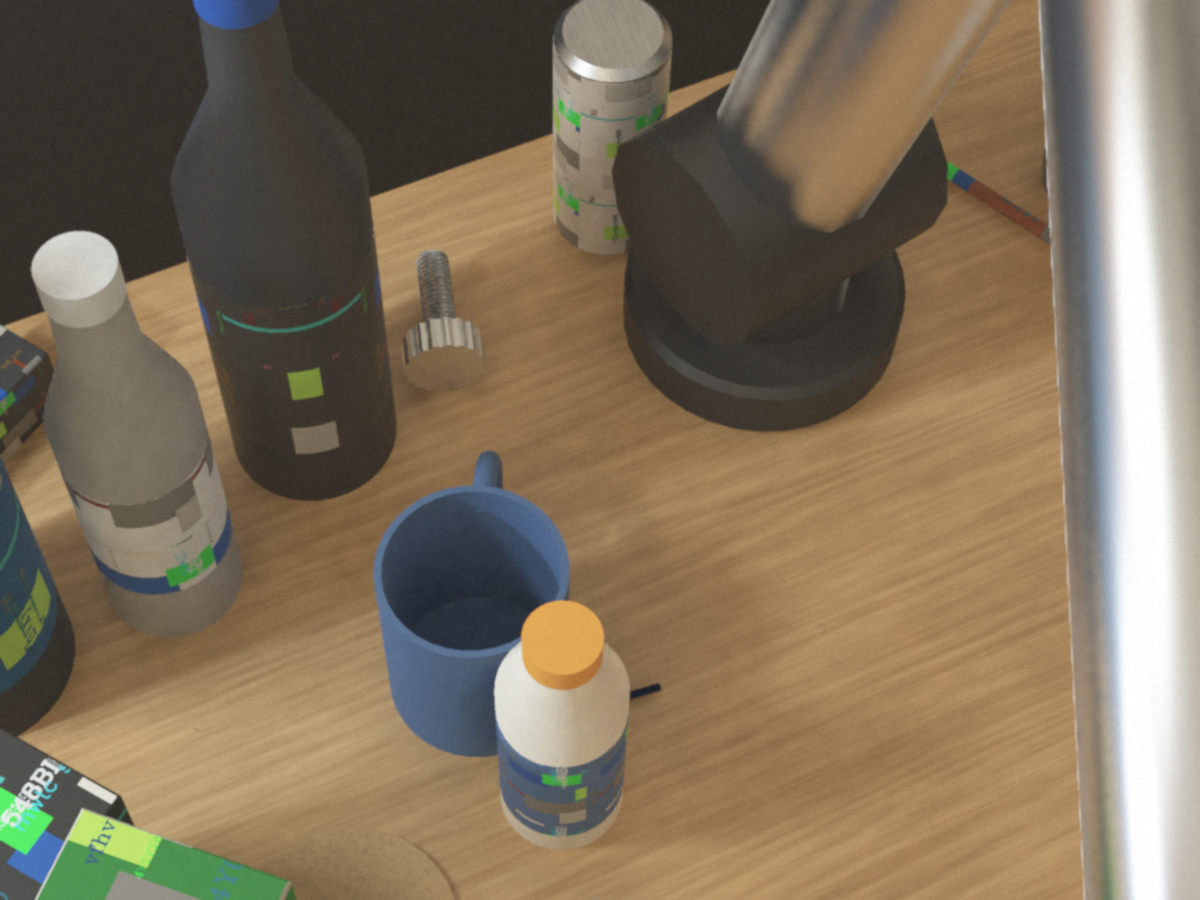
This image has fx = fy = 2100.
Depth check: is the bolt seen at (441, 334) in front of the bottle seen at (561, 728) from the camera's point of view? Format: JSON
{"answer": false}

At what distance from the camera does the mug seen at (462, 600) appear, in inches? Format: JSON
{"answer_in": 36.4}

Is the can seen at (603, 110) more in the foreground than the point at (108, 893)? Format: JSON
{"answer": false}

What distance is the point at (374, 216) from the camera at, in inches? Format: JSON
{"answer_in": 41.0}

